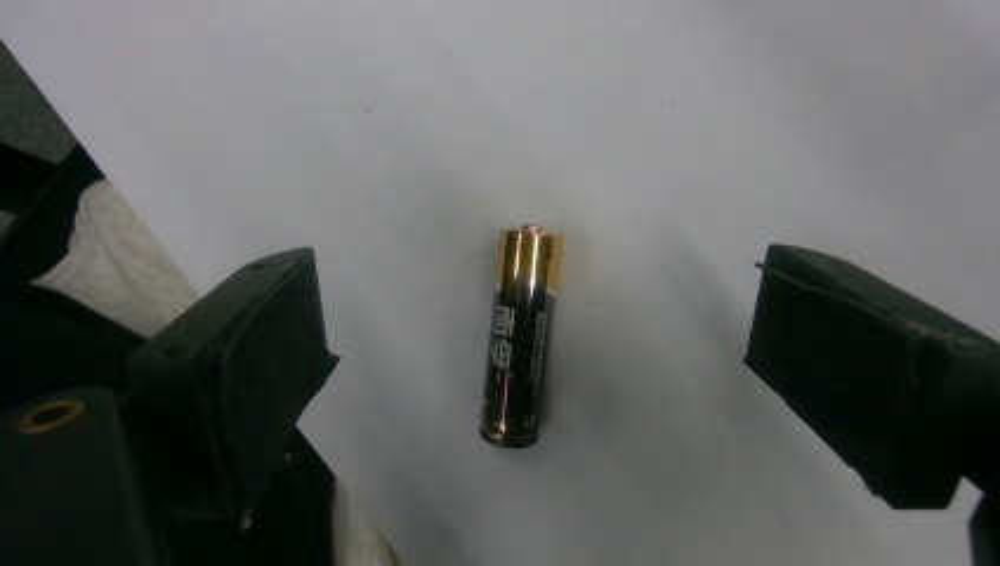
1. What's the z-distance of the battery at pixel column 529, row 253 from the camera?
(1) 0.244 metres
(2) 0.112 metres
(2)
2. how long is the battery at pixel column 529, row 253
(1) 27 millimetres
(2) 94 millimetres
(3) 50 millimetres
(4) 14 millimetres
(3)
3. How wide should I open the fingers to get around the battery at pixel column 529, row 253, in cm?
1.3 centimetres.
